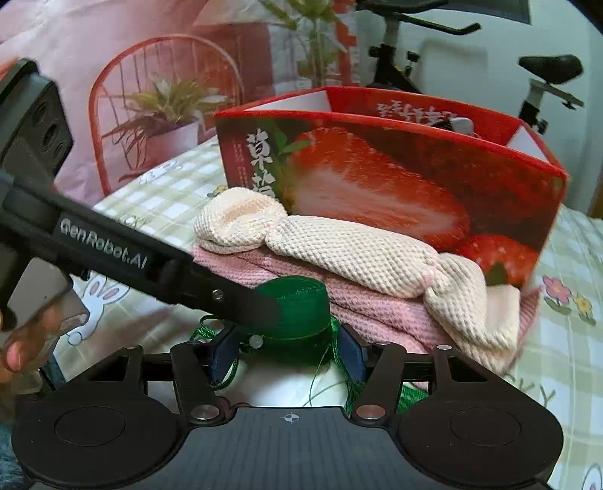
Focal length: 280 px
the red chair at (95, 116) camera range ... 45.4 cm
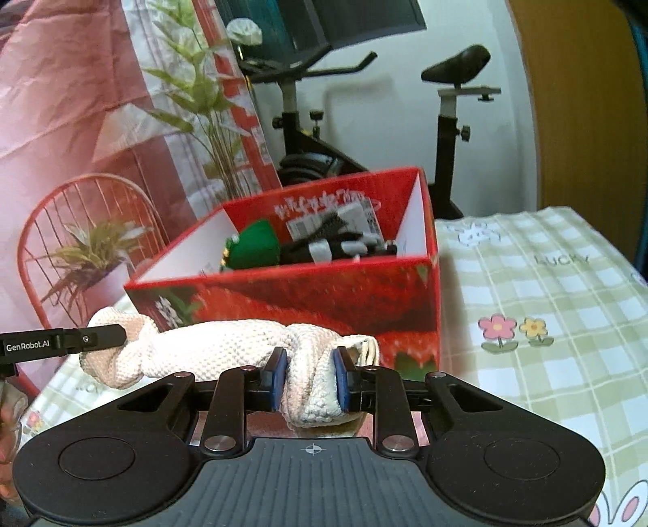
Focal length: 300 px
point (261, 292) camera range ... 22.2 cm
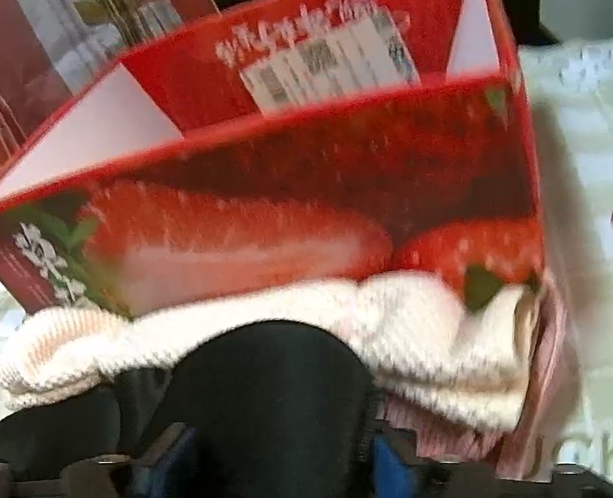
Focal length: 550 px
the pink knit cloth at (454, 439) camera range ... 17.7 cm
